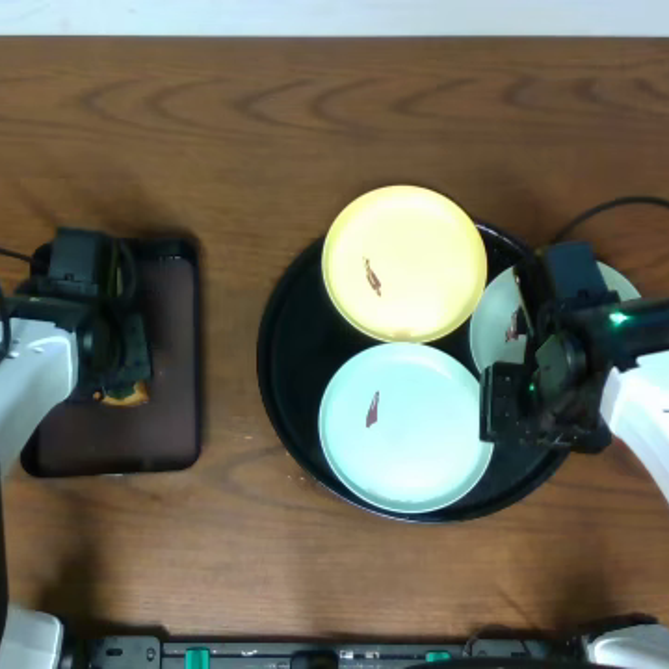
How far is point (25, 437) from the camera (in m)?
0.566
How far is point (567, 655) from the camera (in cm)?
70.3
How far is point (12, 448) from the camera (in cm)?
54.2
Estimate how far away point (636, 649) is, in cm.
62.2
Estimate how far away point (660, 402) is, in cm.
51.4
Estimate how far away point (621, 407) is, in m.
0.538
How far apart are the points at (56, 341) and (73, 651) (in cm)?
27.5
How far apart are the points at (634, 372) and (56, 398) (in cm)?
39.1
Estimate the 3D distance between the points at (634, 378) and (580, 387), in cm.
5.9
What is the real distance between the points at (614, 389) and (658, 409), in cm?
3.4
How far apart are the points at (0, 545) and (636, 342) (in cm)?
41.1
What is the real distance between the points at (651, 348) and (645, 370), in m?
0.020
